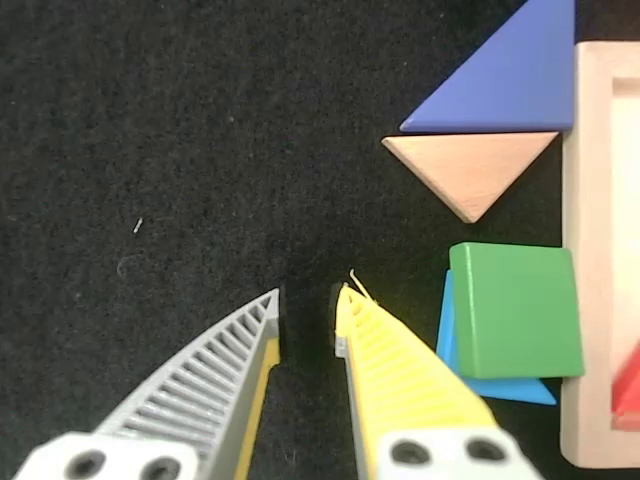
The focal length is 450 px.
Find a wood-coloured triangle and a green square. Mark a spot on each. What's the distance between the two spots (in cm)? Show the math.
Wood-coloured triangle: pixel (470, 170), depth ≈ 12.6 cm
Green square: pixel (515, 311), depth ≈ 12.3 cm
Difference across the image ≈ 4.0 cm
Depth difference = 12.6 − 12.3 = 0.3 cm
Straight-line distance = √(difference across the image² + depth difference²) = √(4.0² + 0.3²) = 4.0 cm
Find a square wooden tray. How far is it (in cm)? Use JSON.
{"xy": [592, 251], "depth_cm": 12.8}
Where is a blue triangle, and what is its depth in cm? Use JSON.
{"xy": [510, 81], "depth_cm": 12.8}
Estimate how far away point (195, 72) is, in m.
0.133
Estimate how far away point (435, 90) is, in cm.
13.3
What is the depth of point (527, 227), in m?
0.134
